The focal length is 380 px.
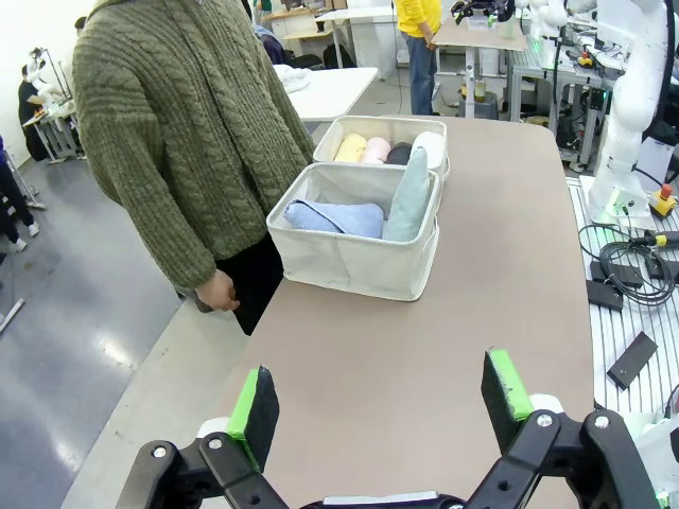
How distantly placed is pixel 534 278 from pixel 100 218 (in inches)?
127.51

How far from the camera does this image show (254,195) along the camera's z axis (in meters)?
0.76

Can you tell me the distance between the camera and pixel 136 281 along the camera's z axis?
7.198 ft

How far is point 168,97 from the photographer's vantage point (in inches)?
21.97

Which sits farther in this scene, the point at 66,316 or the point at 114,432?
the point at 66,316

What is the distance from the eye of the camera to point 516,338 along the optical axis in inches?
23.15

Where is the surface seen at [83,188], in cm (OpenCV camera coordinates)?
(-262.1, -72.9, 333.8)

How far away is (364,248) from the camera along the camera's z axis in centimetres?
62.7

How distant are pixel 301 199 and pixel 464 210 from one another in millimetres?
363

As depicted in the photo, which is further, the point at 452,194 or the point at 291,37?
the point at 291,37

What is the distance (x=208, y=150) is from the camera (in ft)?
2.08

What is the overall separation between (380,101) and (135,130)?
3.30 metres

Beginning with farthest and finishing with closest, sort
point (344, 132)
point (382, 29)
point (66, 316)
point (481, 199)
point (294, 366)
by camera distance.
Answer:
point (382, 29) > point (66, 316) > point (344, 132) > point (481, 199) > point (294, 366)

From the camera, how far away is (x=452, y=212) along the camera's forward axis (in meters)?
0.83

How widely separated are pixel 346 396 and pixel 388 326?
147 millimetres

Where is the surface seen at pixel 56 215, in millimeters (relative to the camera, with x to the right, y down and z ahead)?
(-2724, -417, 3036)

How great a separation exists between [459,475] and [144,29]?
2.743ft

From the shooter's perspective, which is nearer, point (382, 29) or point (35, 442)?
point (35, 442)

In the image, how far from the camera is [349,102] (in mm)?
1390

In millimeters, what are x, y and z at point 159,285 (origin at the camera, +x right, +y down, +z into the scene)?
(-1059, 162, 2136)

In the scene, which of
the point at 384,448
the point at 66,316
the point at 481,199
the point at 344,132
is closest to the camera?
the point at 384,448

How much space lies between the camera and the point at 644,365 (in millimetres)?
602

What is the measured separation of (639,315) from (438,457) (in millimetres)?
634
